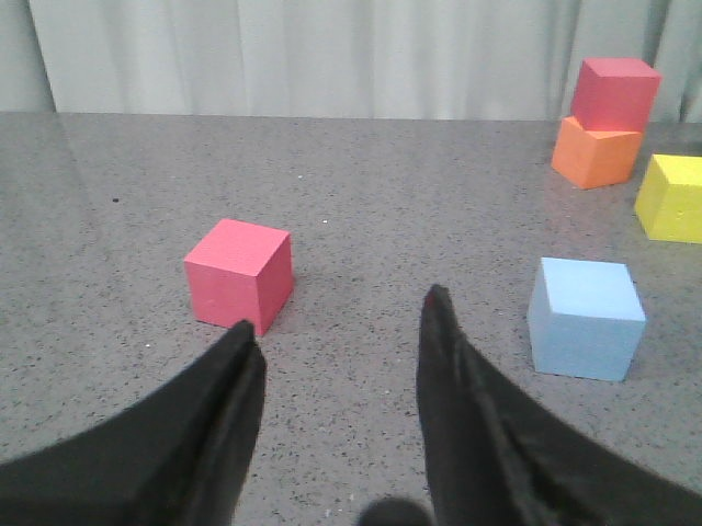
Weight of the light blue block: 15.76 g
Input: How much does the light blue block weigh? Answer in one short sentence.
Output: The light blue block weighs 15.76 g.
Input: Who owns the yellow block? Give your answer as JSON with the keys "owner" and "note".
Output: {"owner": null, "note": "I can't tell who owns the yellow block from the photo."}
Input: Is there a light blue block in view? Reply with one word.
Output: Yes
Input: Tell me the distance from the viewpoint to pixel (213, 84). (Unit: millimetres) Roughly is fine. Leave out the unit.
Output: 767
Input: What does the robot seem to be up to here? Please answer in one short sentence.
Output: It seems to be picking up or stacking colored blocks on a table.
Input: how far past the small red cube seen at (239, 274) is pixel (627, 35), depth-wise
(Unit: millimetres) Roughly is fine. Leave out the unit.
Output: 297
